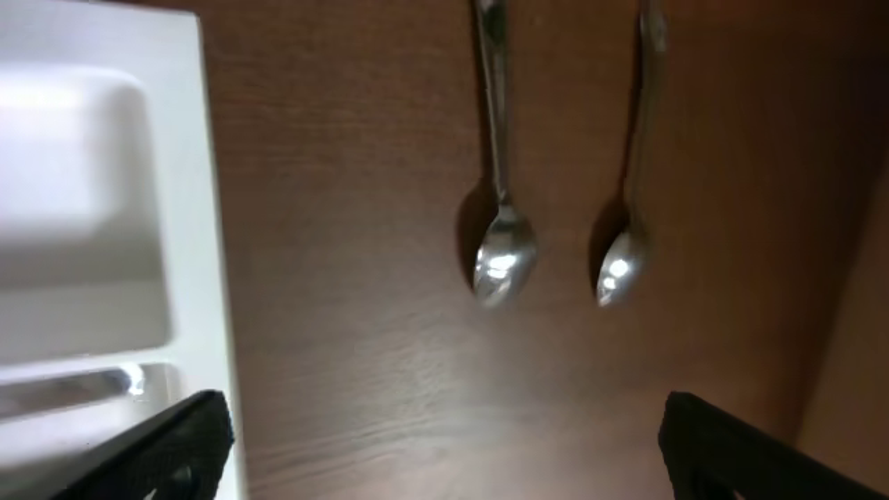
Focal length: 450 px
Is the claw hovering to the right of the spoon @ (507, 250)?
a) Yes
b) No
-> b)
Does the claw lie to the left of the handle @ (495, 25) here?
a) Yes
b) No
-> a)
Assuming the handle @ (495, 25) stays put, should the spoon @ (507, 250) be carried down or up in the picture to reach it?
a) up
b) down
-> a)
